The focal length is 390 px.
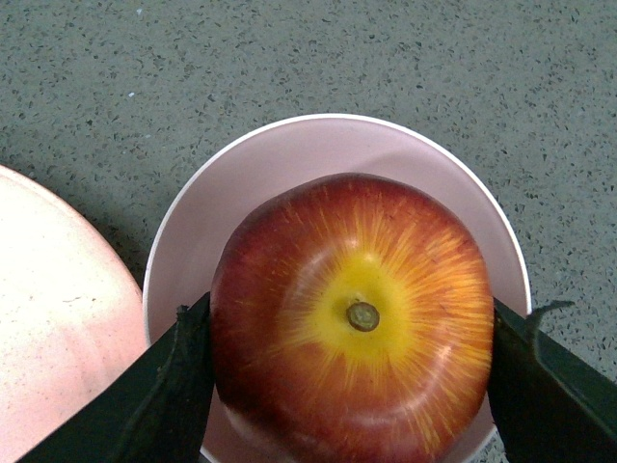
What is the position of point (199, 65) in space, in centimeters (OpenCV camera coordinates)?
(-5.2, -8.3, 18.4)

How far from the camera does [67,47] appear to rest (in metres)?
0.18

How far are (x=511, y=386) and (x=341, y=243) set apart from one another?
0.04m

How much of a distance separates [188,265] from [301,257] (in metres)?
0.06

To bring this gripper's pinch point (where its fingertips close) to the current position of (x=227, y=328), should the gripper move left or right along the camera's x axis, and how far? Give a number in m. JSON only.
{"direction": "left", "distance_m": 0.027}

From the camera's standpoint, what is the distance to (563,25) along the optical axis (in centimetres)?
21.0

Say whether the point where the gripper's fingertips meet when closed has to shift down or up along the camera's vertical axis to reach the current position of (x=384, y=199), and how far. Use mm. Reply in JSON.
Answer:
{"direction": "up", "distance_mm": 27}

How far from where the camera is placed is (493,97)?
19.3 cm

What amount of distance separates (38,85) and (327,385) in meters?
0.19

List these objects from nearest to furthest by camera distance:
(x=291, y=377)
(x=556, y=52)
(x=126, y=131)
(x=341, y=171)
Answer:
(x=291, y=377) < (x=341, y=171) < (x=126, y=131) < (x=556, y=52)

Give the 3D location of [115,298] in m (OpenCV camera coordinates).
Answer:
(-0.067, 0.021, 0.133)

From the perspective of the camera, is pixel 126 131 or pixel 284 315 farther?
pixel 126 131

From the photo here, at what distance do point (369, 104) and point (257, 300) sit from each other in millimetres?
137

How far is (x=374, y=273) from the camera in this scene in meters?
0.08

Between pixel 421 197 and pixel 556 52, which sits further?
pixel 556 52

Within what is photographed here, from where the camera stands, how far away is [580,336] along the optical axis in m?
0.17

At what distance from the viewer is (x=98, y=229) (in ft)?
0.52

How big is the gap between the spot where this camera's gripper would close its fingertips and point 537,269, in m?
0.12

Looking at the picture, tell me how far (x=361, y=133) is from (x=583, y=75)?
0.16 m

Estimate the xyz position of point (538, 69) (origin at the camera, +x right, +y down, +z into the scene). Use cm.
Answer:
(12.1, -8.8, 20.1)

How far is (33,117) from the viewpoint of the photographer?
16.9 centimetres

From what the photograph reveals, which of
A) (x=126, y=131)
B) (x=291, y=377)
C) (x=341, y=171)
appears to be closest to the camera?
(x=291, y=377)

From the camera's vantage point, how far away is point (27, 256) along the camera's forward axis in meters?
0.14

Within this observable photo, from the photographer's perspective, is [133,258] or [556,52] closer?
[133,258]

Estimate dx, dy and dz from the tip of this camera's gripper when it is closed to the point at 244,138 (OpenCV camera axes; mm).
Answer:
(-30, -49, 17)

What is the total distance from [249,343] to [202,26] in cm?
17.4

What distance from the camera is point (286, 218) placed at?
0.275 ft
